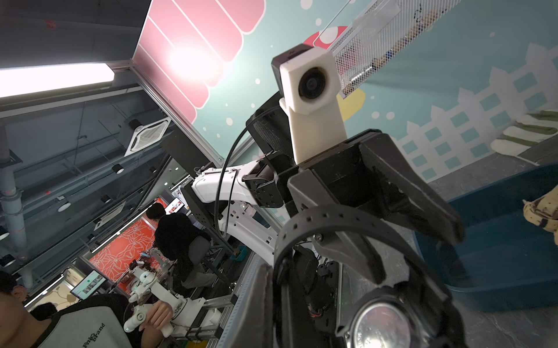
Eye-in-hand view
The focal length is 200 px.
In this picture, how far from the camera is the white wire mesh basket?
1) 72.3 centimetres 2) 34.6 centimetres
2
